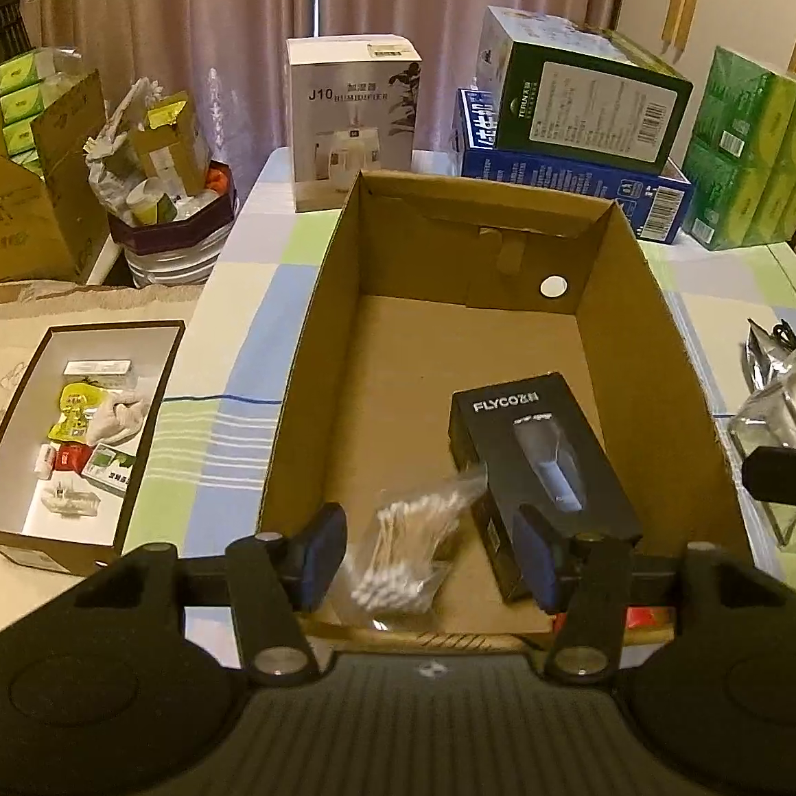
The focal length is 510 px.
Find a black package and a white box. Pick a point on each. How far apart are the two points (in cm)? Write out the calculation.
Black package: pixel (527, 430), depth ≈ 30.6 cm
White box: pixel (351, 102), depth ≈ 45.9 cm
Difference across the image ≈ 34.6 cm
Depth difference = 45.9 - 30.6 = 15.3 cm
Distance = √(difference across the image² + depth difference²) = √(34.6² + 15.3²) = 37.8 cm
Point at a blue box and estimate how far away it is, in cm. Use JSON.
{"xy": [652, 201], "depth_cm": 54.1}
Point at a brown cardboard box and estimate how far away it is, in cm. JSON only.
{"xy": [27, 226], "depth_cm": 76.4}
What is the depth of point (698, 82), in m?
0.795
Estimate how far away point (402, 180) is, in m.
0.374
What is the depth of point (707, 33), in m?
0.720
